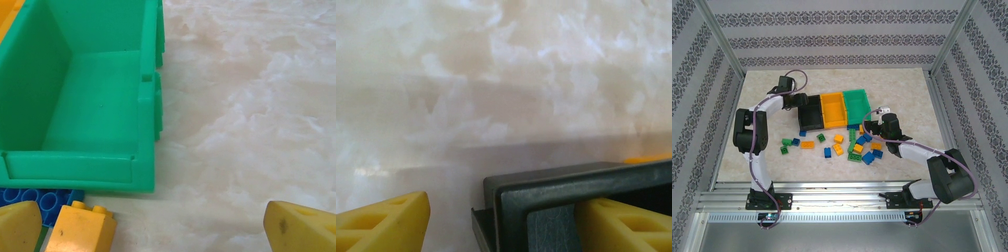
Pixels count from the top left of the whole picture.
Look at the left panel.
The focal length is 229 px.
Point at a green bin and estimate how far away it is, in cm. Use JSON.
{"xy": [1, 101], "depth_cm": 16.3}
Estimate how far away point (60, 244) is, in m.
0.142
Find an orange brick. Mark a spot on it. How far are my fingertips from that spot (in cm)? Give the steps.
Where the fingertips would meet: at (153, 213), depth ≈ 9.3 cm
Orange brick: at (79, 237), depth ≈ 14.3 cm
Forward = object depth − fingertip depth = 14.3 − 9.3 = 5.0 cm
Right of the fingertips ≈ -4.6 cm
Down from the fingertips ≈ 3.5 cm
Straight-line distance = √(forward² + right² + down²) = √(5.0² + (-4.6)² + 3.5²) = 7.6 cm
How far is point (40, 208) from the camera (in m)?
0.166
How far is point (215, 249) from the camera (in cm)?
15.8
